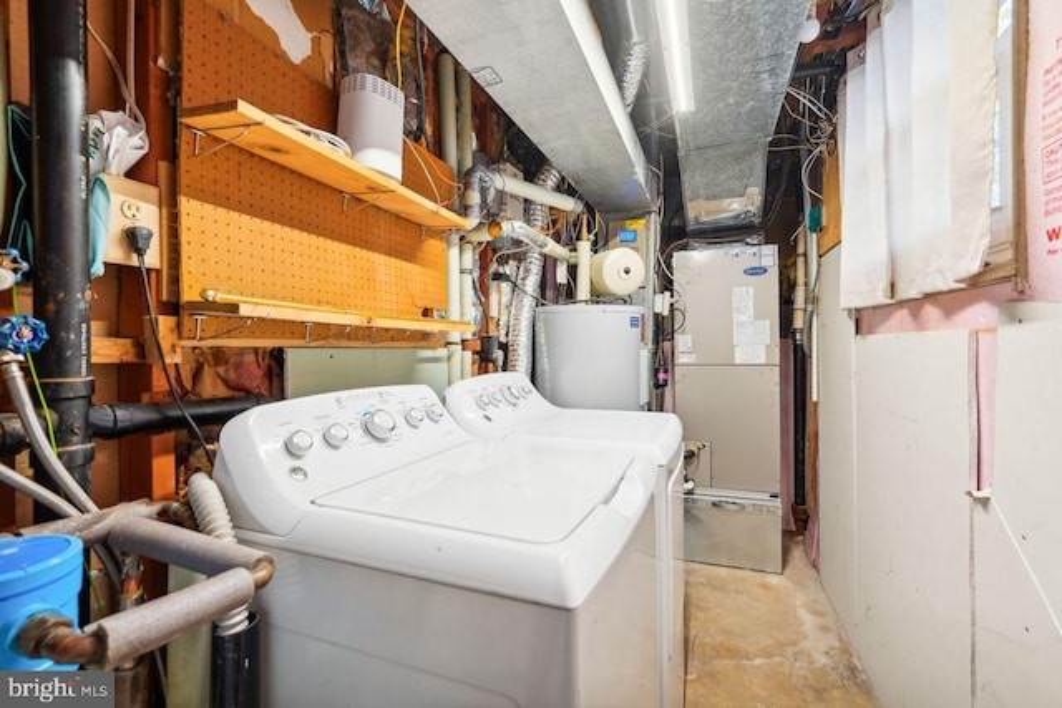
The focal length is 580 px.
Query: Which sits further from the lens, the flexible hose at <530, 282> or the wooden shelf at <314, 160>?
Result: flexible hose
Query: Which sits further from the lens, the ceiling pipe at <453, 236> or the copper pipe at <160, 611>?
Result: ceiling pipe
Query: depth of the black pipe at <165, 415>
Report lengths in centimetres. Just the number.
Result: 119.4
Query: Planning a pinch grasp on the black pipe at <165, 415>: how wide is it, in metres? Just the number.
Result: 0.054
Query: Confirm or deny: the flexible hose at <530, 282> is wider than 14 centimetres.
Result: no
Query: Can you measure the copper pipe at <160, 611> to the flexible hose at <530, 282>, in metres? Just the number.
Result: 2.025
